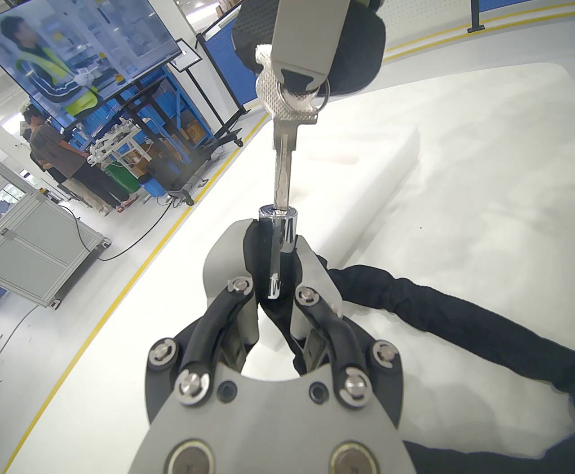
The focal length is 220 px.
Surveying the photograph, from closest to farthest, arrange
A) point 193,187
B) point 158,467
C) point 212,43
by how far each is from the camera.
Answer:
point 158,467
point 193,187
point 212,43

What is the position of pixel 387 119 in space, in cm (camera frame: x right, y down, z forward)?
(19.6, -21.1, 36.3)

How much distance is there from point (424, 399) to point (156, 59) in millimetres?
2850

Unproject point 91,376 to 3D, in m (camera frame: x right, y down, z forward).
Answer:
(-0.262, 0.194, 0.286)

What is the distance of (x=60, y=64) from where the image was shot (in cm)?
141.7

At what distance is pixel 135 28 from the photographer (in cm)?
178.2

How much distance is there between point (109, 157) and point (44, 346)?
2.434m

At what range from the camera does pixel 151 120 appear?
2289mm

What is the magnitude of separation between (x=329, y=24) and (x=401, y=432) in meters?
0.214

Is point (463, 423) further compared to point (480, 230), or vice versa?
point (480, 230)

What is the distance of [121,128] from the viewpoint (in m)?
2.122

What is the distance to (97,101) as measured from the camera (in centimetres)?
161.3

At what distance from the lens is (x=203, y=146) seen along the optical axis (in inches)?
107.57

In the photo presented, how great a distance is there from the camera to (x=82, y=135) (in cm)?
322.0

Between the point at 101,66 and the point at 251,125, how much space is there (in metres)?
1.721

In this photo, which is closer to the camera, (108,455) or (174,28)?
(108,455)

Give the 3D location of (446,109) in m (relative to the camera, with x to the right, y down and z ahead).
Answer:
(0.264, -0.203, 0.312)

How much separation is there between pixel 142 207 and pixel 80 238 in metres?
0.832

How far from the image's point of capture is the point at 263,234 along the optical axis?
114mm

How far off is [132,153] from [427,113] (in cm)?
324.2

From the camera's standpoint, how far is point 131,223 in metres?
2.760

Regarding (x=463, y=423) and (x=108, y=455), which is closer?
(x=463, y=423)

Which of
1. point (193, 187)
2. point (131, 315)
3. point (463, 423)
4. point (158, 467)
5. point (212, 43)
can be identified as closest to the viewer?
point (158, 467)
